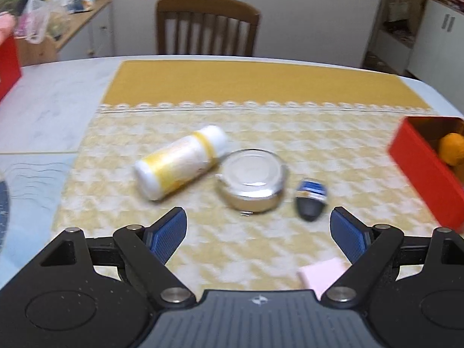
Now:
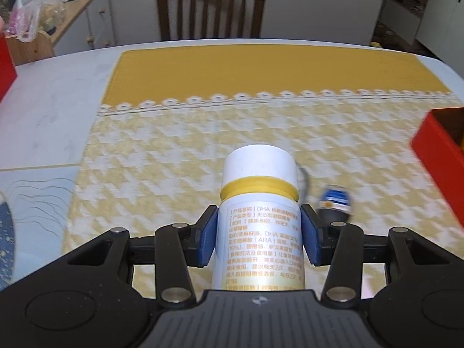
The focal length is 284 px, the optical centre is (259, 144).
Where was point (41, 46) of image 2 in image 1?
[46, 51]
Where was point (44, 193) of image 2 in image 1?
[41, 175]
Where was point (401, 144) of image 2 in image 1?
[378, 150]
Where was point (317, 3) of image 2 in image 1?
[309, 31]
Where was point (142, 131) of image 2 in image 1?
[137, 127]
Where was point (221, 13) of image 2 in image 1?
[217, 36]
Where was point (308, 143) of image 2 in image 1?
[289, 144]
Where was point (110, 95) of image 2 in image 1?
[110, 96]
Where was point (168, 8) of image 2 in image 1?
[166, 29]
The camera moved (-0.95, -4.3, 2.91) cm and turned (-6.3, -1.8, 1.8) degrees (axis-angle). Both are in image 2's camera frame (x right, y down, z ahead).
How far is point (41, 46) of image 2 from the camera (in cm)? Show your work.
In image 1: (46, 51)
Lens distortion: too large to triangulate
Depth ~ 45.4 cm
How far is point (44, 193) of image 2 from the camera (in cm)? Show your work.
In image 1: (41, 175)
Lens distortion: too large to triangulate
Depth ~ 26.3 cm
